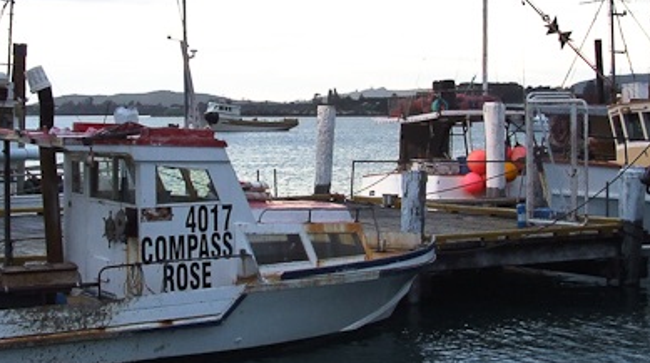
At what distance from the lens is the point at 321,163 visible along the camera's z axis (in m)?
28.3

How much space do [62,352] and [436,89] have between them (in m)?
19.3

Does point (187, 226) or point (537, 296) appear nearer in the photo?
point (187, 226)

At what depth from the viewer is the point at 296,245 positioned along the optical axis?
17842 mm

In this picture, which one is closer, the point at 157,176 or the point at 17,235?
the point at 157,176

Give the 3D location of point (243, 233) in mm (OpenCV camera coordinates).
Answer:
(-1136, 716, 17116)

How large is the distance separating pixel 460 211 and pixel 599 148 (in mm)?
8078

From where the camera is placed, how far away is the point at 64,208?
18060 mm

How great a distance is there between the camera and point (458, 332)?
20.2 metres

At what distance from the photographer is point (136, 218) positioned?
16392 millimetres

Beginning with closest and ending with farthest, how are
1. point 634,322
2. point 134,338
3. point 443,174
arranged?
point 134,338
point 634,322
point 443,174

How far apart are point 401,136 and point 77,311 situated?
19423 mm

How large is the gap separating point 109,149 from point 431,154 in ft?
57.9

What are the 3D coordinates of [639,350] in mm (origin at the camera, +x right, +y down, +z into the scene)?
(4875, 2617, 18780)

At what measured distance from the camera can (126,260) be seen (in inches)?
650

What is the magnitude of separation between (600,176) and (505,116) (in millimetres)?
3798

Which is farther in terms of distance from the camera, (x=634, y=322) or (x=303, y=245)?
(x=634, y=322)

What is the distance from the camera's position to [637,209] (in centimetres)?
2378

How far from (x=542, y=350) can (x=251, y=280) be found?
4.78 meters

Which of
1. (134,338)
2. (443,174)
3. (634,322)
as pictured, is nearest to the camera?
(134,338)

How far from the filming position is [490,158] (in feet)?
98.1

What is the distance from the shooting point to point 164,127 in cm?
1694

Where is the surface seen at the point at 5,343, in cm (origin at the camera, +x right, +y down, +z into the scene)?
(-390, 197, 1528)
